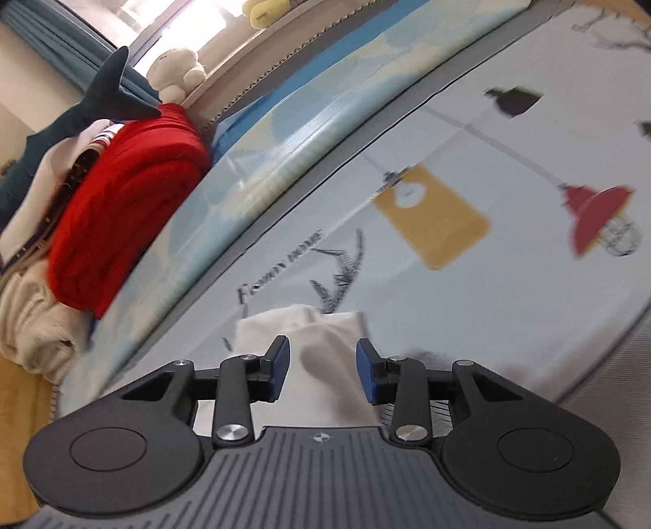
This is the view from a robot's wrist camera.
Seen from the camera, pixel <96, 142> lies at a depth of 22.6 inches.
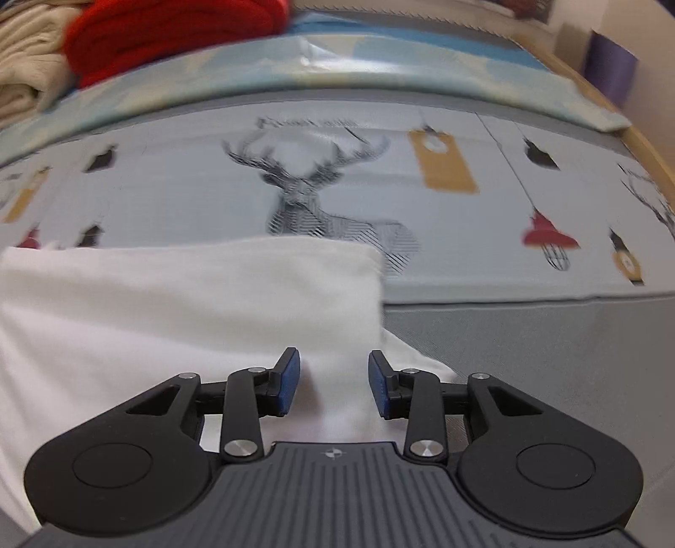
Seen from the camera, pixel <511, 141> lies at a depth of 14.1 inches.
